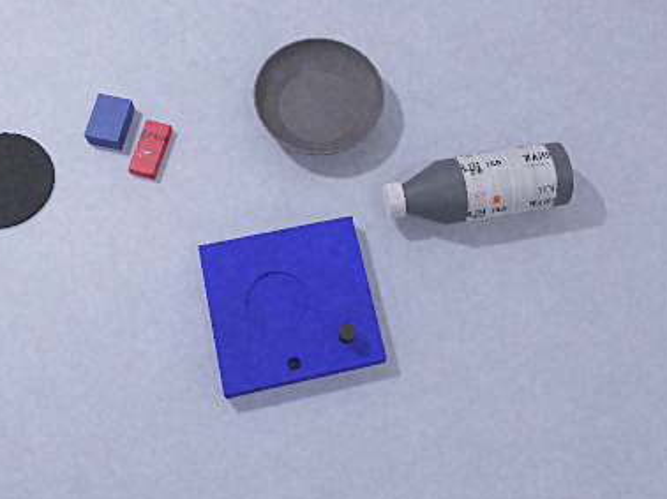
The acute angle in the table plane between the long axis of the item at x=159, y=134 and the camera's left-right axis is 76 degrees.
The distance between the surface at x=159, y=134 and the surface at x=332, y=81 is 16.5 centimeters.
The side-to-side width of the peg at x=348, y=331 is 1.3 centimeters.
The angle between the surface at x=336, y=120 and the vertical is 90 degrees.
